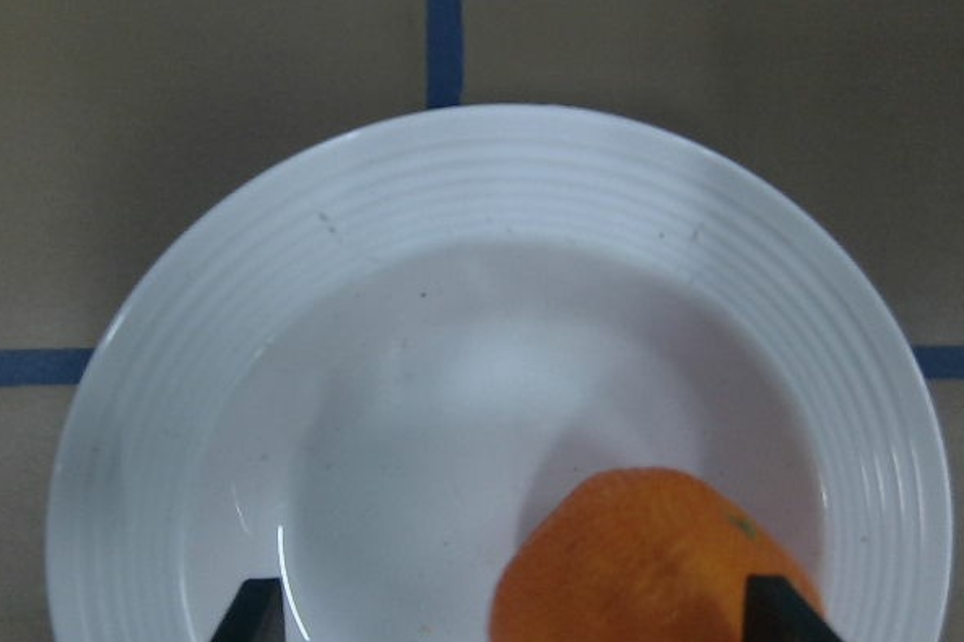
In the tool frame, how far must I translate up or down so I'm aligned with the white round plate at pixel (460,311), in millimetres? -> up by 57
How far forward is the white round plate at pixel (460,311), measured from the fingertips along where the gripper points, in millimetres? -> 42
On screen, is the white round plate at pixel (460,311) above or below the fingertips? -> above
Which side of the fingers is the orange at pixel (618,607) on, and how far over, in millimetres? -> right by 25
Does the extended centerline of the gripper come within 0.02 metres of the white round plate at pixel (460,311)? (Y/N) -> N
